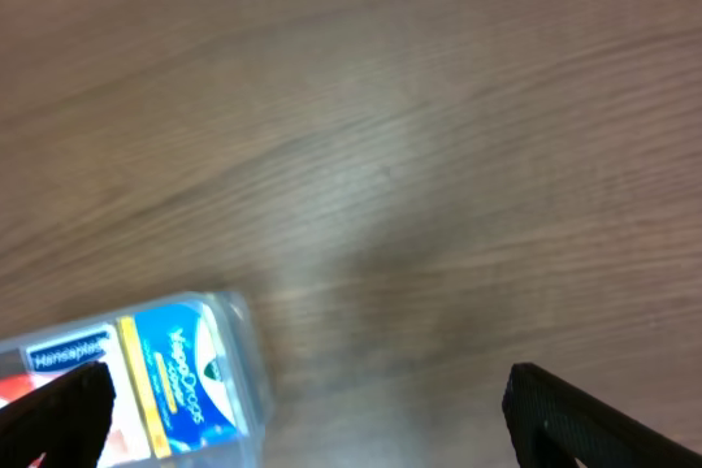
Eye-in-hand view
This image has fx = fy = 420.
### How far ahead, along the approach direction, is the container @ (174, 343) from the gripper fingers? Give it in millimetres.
186 millimetres ahead.

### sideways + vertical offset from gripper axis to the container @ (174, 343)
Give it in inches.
You'd move 3.9 inches left and 5.5 inches down.

